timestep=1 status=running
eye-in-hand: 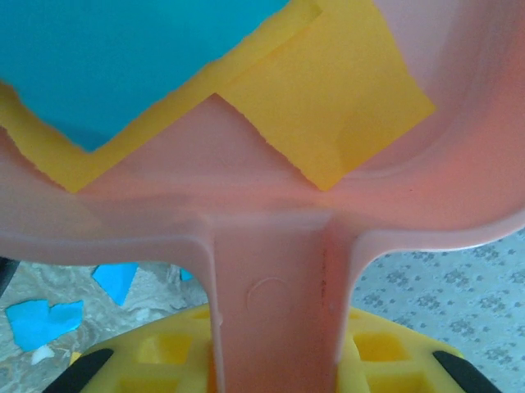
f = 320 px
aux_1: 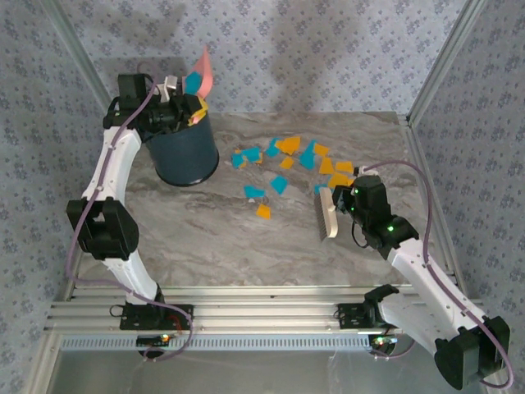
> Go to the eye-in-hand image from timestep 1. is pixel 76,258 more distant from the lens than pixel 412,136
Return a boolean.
false
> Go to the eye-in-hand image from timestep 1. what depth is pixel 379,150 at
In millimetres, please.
84 millimetres
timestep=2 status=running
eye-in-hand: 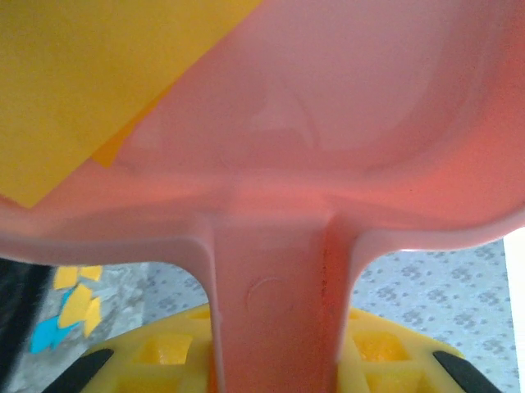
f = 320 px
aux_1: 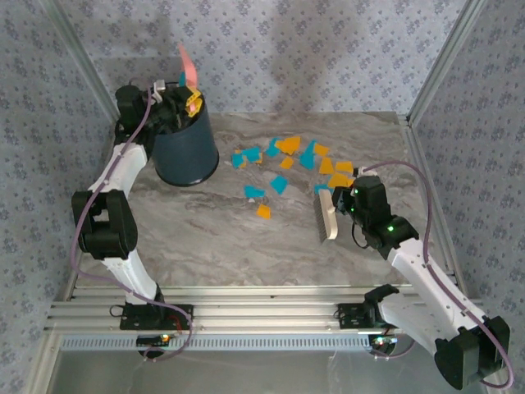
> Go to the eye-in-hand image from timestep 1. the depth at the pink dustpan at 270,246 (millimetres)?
61 millimetres
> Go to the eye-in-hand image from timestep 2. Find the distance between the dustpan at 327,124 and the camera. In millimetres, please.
85 millimetres
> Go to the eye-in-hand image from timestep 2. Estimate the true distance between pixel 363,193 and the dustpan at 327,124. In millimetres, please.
21 millimetres
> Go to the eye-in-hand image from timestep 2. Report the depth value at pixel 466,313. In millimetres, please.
799 millimetres
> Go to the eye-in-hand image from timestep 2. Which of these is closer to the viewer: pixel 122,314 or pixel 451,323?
pixel 122,314
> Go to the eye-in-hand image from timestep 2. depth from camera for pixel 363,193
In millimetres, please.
79 millimetres
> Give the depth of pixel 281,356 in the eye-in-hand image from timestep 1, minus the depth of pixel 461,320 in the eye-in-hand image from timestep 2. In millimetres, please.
-730 millimetres
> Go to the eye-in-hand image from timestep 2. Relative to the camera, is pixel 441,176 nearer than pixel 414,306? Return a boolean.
true
